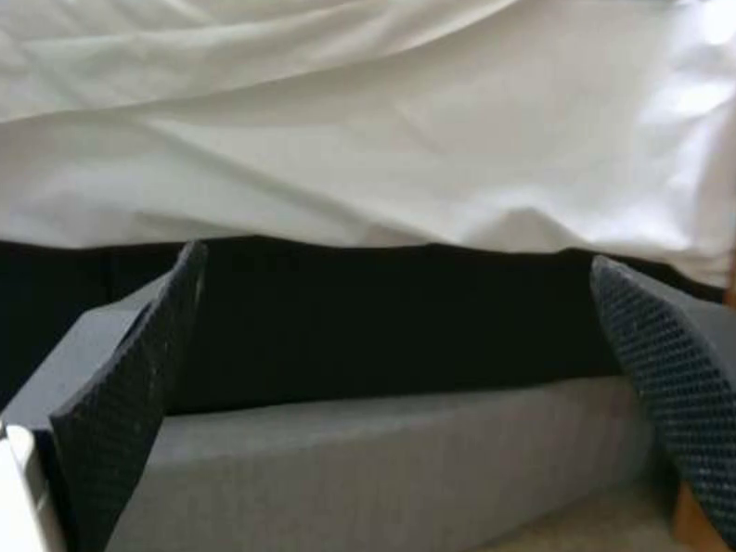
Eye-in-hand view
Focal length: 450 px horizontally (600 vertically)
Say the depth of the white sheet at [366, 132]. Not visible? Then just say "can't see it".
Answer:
Close to 370mm.
